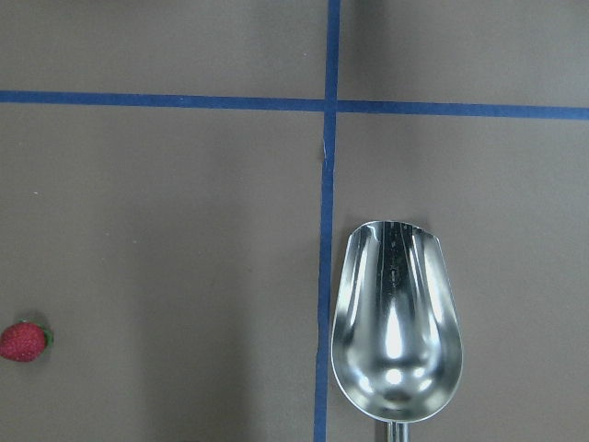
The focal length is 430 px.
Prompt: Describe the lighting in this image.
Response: Dim, with soft shadows

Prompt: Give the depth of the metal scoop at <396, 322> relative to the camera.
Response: approx. 339 millimetres

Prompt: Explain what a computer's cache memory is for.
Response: Cache memory keeps frequently used data close to the processor so it can be accessed faster.

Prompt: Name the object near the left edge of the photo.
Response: It is a small red berry that looks like a strawberry or raspberry.

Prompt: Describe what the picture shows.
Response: A shiny metal scoop and a small red berry lie on a grey surface crossed by blue lines.

